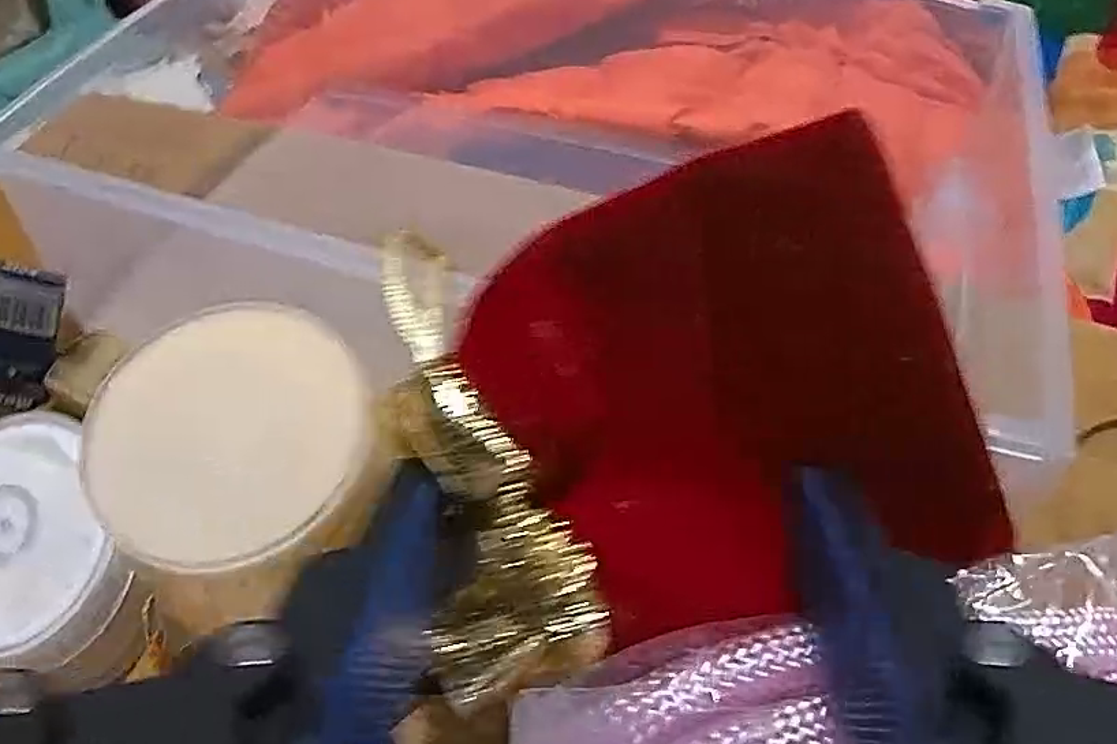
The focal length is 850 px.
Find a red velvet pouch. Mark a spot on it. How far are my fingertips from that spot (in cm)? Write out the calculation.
Where the fingertips would meet: pixel (618, 507), depth: about 12.9 cm
Red velvet pouch: pixel (738, 320), depth: about 10.6 cm
Forward = object depth - fingertip depth = 10.6 - 12.9 = -2.3 cm
Right of the fingertips: about 1.5 cm
Down from the fingertips: about -3.1 cm
Distance = sqrt(forward^2 + right^2 + down^2) = sqrt((-2.3)^2 + 1.5^2 + (-3.1)^2) = 4.1 cm
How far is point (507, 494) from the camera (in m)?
0.109
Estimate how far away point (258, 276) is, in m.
0.156
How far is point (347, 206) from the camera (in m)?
0.268
